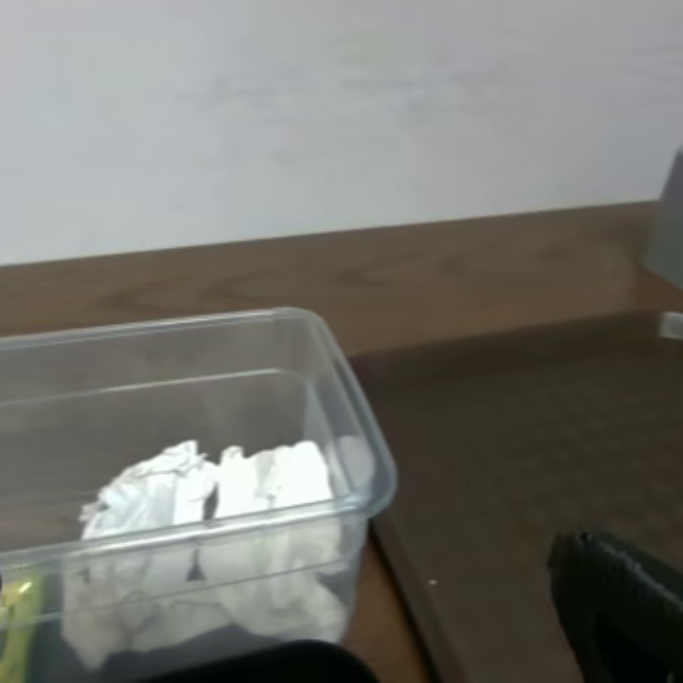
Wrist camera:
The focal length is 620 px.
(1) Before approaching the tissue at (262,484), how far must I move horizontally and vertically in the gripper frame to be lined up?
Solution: 3 millimetres to the left; 111 millimetres down.
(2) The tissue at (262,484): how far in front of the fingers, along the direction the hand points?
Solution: Approx. 155 millimetres.
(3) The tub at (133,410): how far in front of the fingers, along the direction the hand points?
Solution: Approx. 194 millimetres.
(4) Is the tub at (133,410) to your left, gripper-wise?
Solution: yep
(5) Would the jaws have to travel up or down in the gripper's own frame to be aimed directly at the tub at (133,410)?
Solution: Down.
